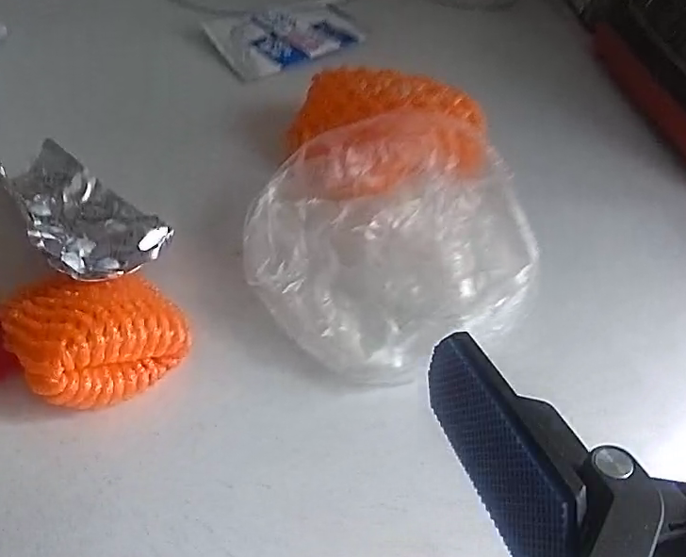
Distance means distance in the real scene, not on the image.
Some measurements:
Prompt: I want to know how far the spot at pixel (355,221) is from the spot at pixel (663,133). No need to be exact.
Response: distance from the spot at pixel (355,221) to the spot at pixel (663,133) is roughly 29 centimeters

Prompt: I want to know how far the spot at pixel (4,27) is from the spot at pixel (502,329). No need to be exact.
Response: distance from the spot at pixel (4,27) to the spot at pixel (502,329) is roughly 42 centimeters

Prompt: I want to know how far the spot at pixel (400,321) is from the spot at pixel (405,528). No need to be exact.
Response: distance from the spot at pixel (400,321) to the spot at pixel (405,528) is roughly 9 centimeters

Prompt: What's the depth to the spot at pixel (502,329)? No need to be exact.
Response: The spot at pixel (502,329) appears at a camera distance of 28 centimeters.

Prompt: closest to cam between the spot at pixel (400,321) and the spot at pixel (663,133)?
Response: The nearer to the camera, of the spot at pixel (400,321) and the spot at pixel (663,133), is the spot at pixel (400,321).

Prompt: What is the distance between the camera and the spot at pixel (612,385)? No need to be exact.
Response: The depth of the spot at pixel (612,385) is 27 centimeters.

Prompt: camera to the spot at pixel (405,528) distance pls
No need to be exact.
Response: Looking through the camera, the spot at pixel (405,528) is about 22 centimeters away.

